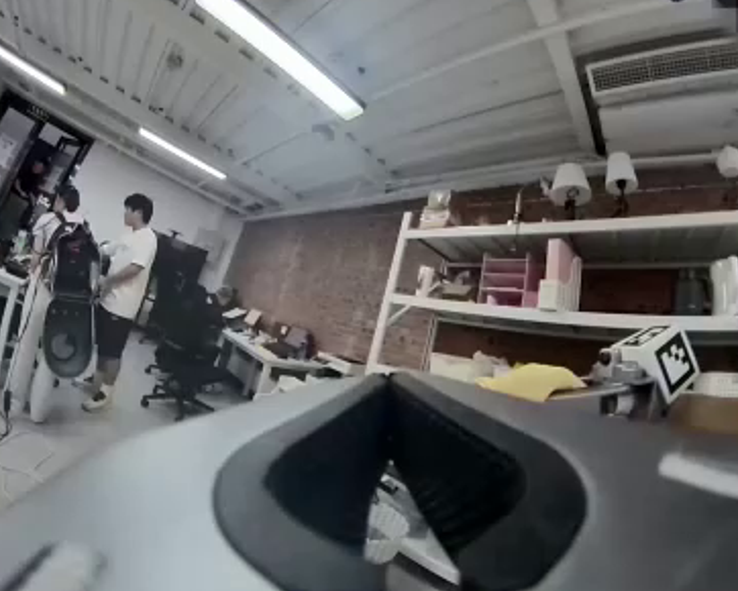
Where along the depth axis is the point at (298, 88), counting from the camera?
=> 212.3 centimetres.
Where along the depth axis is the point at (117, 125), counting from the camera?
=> 308.3 centimetres.
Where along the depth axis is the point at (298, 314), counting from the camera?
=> 356.0 centimetres.
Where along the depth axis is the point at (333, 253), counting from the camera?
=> 346.7 centimetres.
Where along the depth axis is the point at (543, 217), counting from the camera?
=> 196.6 centimetres.
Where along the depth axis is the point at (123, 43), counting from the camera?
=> 178.1 centimetres.
